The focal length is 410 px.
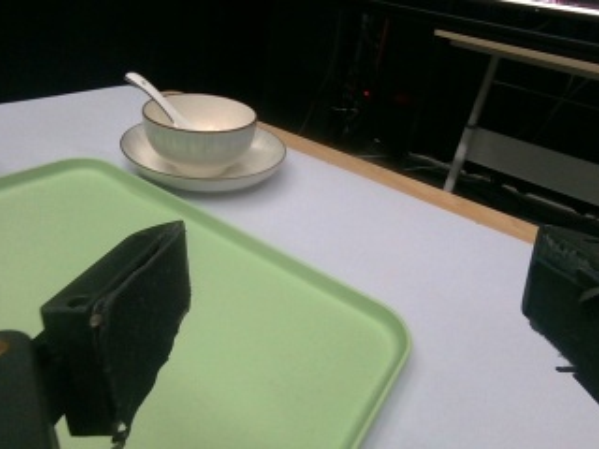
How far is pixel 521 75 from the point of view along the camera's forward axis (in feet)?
5.328

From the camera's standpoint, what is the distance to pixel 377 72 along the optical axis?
6.509 feet

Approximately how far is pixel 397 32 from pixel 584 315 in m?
2.061

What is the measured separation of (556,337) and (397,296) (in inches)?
10.40

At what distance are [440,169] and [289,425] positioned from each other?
6.549 ft

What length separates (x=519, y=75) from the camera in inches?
64.11

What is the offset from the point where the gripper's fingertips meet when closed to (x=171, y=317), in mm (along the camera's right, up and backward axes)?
(-40, -13, 25)

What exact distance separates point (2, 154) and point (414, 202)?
0.451m

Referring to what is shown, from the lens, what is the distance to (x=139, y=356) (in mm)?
75

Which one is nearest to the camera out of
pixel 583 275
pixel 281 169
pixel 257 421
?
pixel 583 275

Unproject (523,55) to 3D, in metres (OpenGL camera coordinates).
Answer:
(0.598, 0.453, -1.056)

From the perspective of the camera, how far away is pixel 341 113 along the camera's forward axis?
1.974 m

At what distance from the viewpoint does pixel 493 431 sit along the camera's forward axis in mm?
237

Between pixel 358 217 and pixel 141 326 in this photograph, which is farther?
pixel 358 217

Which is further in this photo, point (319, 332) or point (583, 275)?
point (319, 332)

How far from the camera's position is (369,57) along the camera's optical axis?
1947 millimetres

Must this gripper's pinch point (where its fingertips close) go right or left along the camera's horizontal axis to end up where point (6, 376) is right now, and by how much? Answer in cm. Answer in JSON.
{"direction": "left", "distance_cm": 5.4}

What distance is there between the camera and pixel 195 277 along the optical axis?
1.033 ft

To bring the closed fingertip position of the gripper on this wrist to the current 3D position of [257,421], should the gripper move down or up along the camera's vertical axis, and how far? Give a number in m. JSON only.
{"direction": "down", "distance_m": 0.102}

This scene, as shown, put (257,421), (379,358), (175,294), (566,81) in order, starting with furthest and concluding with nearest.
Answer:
1. (566,81)
2. (379,358)
3. (257,421)
4. (175,294)

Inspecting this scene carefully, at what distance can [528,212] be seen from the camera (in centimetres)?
190.7

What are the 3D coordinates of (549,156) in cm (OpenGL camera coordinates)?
(101.1, 27.6, -159.7)

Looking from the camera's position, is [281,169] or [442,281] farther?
[281,169]

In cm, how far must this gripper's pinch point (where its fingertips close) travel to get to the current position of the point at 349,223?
30.7

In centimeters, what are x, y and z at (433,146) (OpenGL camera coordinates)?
(67.4, 39.0, -201.8)

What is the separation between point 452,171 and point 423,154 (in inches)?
13.17

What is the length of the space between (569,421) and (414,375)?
0.100 meters
